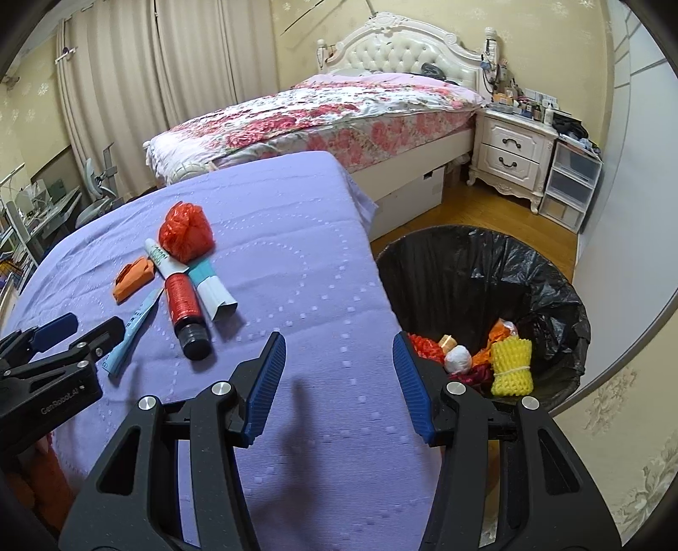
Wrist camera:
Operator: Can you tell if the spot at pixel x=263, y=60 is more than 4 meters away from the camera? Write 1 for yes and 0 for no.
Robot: 0
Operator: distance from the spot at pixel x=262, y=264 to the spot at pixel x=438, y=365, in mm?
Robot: Around 154 millimeters.
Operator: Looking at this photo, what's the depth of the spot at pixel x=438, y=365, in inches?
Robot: Approximately 3.5 inches.
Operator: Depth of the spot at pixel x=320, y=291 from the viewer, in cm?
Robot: 17.4 centimeters from the camera.
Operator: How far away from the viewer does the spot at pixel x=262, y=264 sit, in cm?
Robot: About 20.0 centimeters from the camera.
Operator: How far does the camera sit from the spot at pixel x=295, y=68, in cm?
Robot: Close to 251.2 centimeters.
